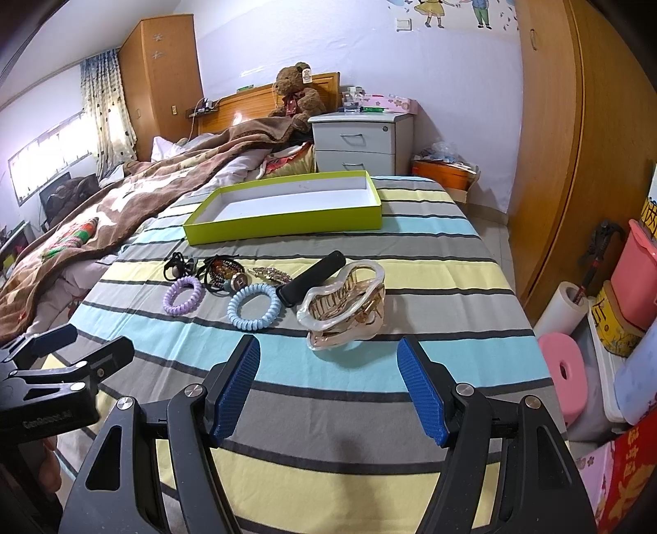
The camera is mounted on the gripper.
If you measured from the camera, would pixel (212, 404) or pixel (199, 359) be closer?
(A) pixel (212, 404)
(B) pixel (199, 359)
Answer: (A)
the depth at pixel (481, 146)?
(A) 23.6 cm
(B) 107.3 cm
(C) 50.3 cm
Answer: (B)
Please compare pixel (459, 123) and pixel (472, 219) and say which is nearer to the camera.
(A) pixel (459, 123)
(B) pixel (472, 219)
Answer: (A)
